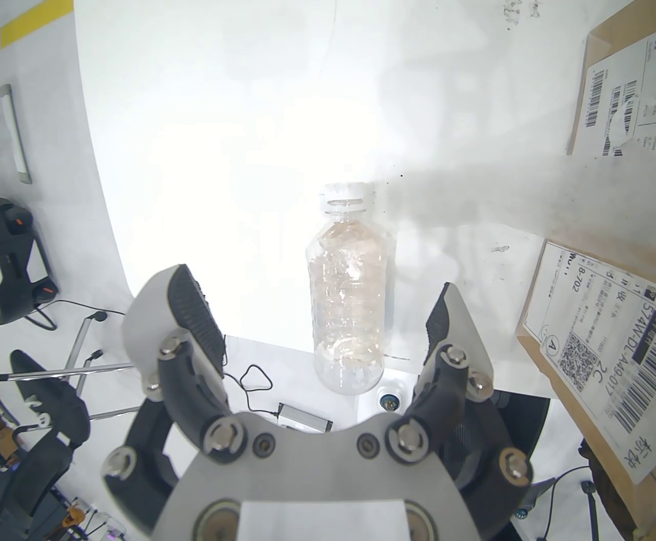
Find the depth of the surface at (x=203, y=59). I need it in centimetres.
20.2 centimetres
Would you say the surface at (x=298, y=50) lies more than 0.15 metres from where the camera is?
yes
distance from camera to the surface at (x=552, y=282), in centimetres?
18.8 centimetres
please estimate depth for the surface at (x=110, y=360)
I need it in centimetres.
154.7 centimetres
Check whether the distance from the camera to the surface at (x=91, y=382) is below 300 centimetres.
yes
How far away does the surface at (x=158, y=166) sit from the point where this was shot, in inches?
9.9 inches
